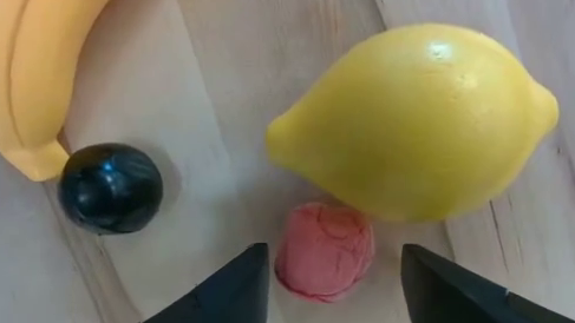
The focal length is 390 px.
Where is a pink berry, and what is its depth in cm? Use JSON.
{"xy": [326, 249], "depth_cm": 9.4}
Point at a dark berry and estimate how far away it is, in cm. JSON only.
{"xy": [111, 186], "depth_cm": 9.5}
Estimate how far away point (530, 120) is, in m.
0.08
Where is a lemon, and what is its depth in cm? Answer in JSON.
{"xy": [417, 118], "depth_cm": 7.4}
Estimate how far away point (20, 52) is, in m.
0.09
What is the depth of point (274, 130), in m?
0.09
